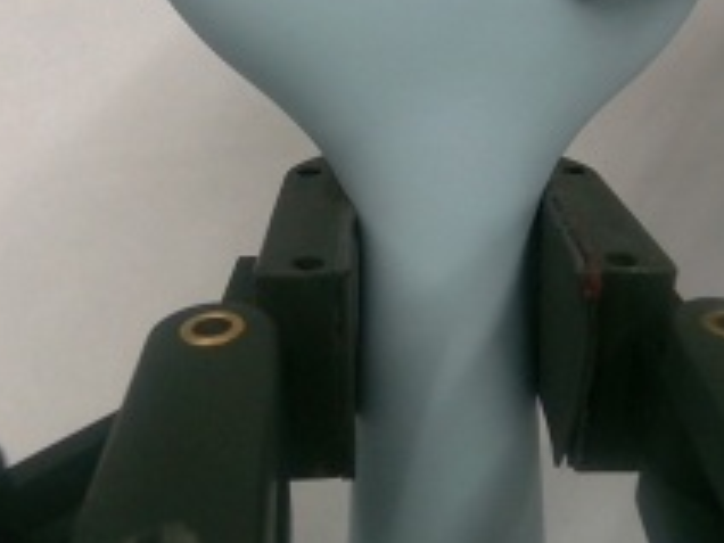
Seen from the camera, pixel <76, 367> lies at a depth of 18.0 centimetres.
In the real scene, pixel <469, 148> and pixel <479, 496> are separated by 4.1 centimetres, point to point.
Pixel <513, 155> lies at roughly 8.5 centimetres from the camera.
